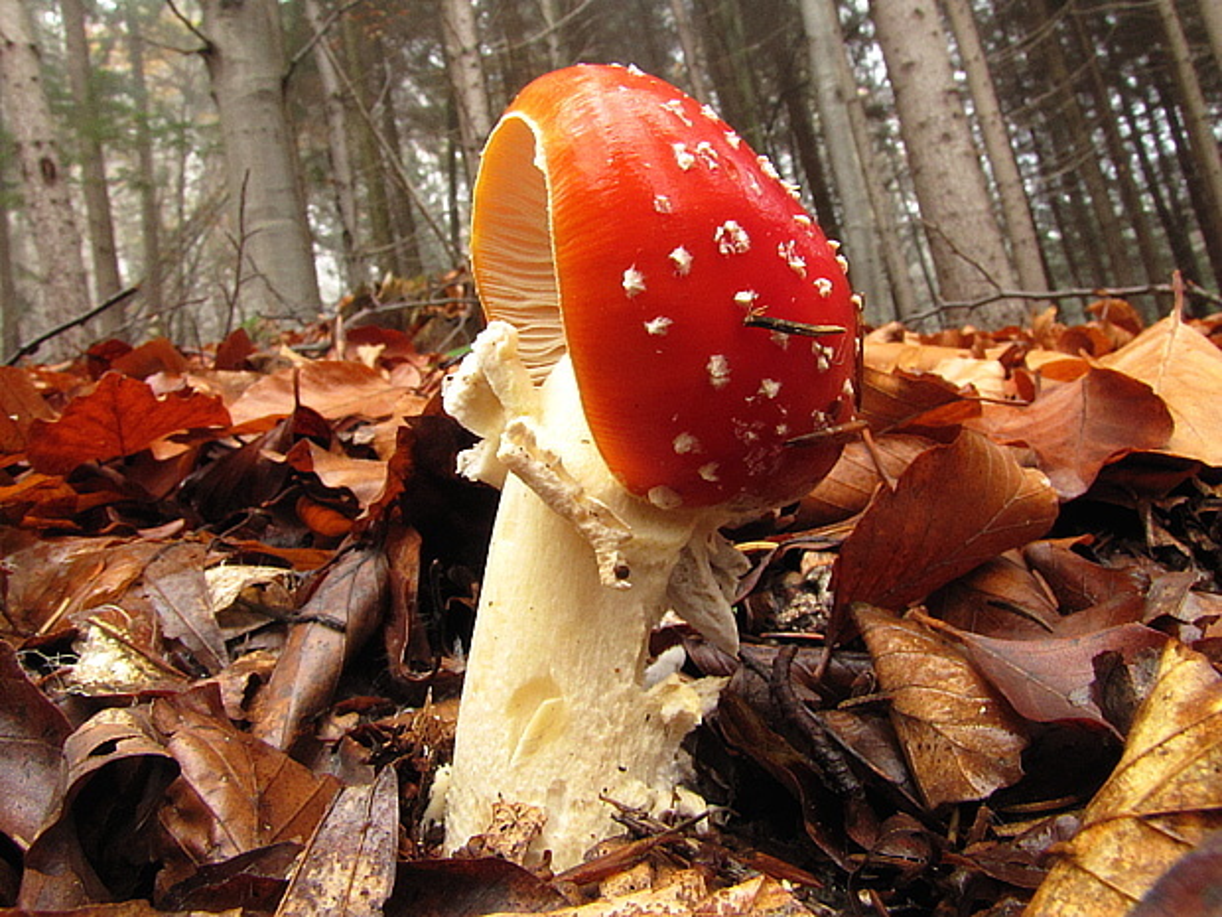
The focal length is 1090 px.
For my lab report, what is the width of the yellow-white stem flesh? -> Approximately 4.6 centimeters
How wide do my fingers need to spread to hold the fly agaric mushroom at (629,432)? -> Approximately 6.7 centimeters
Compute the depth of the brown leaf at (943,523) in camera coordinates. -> Approximately 22.7 centimeters
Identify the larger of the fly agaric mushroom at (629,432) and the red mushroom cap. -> The fly agaric mushroom
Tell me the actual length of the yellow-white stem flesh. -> Approximately 9.1 centimeters
